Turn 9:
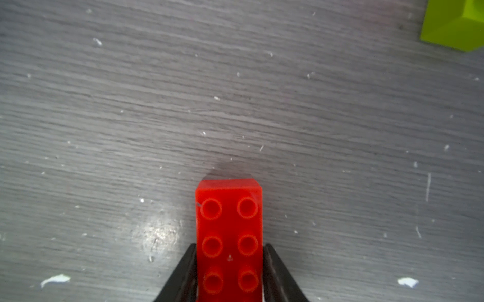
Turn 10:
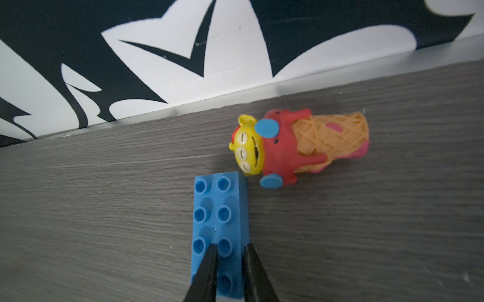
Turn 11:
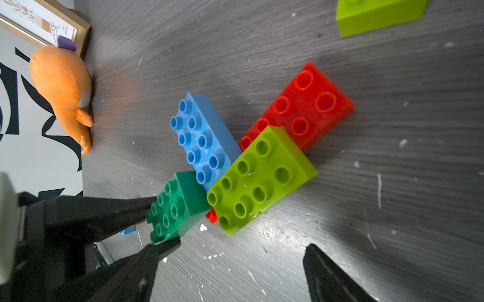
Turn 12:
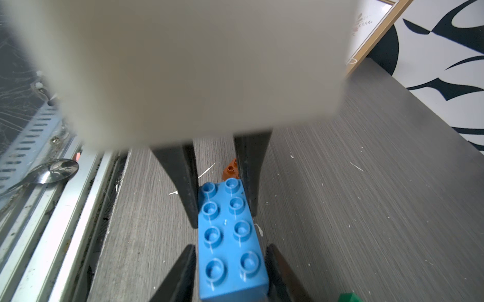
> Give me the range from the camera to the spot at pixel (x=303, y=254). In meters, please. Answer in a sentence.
From the viewpoint of this photo, the spot at pixel (x=303, y=254) is 0.207 m away.
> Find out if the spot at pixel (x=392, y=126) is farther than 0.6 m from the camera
no
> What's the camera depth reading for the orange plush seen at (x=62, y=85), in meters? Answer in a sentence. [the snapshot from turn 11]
The distance between the camera and the orange plush seen at (x=62, y=85) comes out to 0.358 m.
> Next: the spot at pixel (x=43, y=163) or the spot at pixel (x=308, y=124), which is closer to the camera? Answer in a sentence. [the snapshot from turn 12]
Looking at the spot at pixel (x=43, y=163) and the spot at pixel (x=308, y=124), the camera sits closer to the spot at pixel (x=43, y=163).
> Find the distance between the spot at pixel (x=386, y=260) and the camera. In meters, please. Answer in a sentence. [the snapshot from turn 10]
The spot at pixel (x=386, y=260) appears at a camera distance of 0.091 m.
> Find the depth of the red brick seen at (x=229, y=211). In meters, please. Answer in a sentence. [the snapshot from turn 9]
The image puts the red brick seen at (x=229, y=211) at a depth of 0.074 m.
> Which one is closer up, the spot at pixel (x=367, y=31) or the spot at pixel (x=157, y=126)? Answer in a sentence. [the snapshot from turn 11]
Between the spot at pixel (x=157, y=126) and the spot at pixel (x=367, y=31), the nearer to the camera turns out to be the spot at pixel (x=367, y=31).
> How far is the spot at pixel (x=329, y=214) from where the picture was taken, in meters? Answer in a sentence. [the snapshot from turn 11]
Relative to the camera, the spot at pixel (x=329, y=214) sits at a depth of 0.110 m.
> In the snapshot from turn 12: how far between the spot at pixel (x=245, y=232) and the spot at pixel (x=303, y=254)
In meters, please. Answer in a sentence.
The segment joining the spot at pixel (x=245, y=232) and the spot at pixel (x=303, y=254) has a length of 0.152 m.
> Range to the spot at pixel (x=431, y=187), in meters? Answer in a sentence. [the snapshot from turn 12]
The image puts the spot at pixel (x=431, y=187) at a depth of 0.310 m.
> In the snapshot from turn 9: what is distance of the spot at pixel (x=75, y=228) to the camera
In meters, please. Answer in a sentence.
The estimated depth of the spot at pixel (x=75, y=228) from the camera is 0.091 m.
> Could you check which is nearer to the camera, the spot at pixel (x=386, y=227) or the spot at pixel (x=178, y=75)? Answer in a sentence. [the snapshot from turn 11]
Of the spot at pixel (x=386, y=227) and the spot at pixel (x=178, y=75), the shallower in depth is the spot at pixel (x=386, y=227).
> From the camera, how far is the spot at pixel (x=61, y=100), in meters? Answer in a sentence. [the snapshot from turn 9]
The distance from the camera to the spot at pixel (x=61, y=100) is 0.087 m.
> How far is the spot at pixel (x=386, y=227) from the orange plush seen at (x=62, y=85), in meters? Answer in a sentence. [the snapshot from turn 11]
Going straight from the spot at pixel (x=386, y=227) to the orange plush seen at (x=62, y=85) covers 0.563 m.
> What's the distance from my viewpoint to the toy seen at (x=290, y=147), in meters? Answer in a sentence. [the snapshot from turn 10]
The z-distance from the camera to the toy seen at (x=290, y=147) is 0.088 m.
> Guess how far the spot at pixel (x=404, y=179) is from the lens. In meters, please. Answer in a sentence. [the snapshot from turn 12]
Looking through the camera, the spot at pixel (x=404, y=179) is about 0.310 m away.
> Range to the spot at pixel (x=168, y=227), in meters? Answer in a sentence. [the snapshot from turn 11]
From where the picture was taken, the spot at pixel (x=168, y=227) is about 0.120 m away.
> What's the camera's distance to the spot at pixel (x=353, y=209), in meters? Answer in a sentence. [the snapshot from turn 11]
The camera sees the spot at pixel (x=353, y=209) at a depth of 0.103 m.
